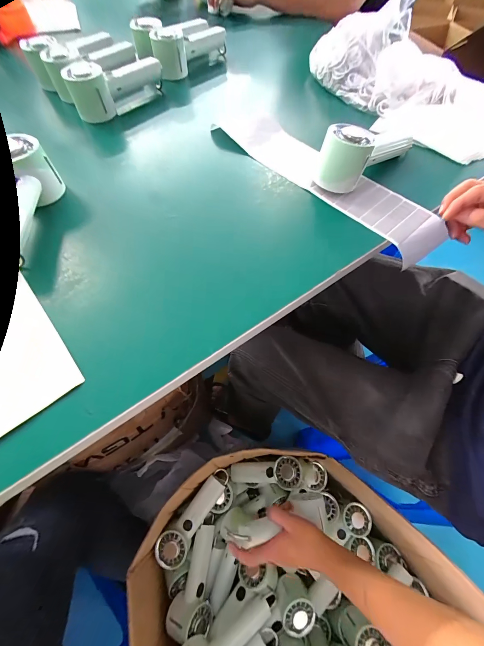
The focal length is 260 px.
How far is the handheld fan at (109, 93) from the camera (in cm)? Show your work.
Edges: (60, 74), (161, 71)
True size ≈ 17.7 cm
Apparent size = √((161 - 60)² + (74 - 71)²) = 101 px
Distance from the camera = focal length × true size / apparent size = 260 × 17.7 / 101 = 45.6 cm
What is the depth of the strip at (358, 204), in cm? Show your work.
Edges: (241, 113), (432, 251)
True size ≈ 36.0 cm
Apparent size = √((432 - 241)² + (251 - 113)²) = 236 px
Distance from the camera = focal length × true size / apparent size = 260 × 36.0 / 236 = 39.7 cm
